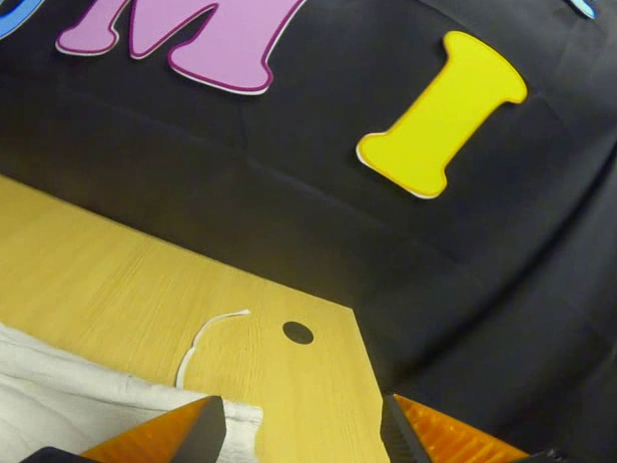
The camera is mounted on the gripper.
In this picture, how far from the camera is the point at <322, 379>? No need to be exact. 412 millimeters from the camera.
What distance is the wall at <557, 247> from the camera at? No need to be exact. About 498 millimeters from the camera.
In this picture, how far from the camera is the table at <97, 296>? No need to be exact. I'd estimate 350 millimeters.
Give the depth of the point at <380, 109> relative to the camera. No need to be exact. Maybe 409 millimeters.
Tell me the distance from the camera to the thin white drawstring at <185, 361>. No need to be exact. Approximately 325 millimeters.
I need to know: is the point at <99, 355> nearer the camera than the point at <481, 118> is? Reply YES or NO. YES
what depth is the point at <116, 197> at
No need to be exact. It's roughly 486 millimeters from the lens.
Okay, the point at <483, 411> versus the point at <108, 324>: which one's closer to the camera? The point at <108, 324> sits closer.
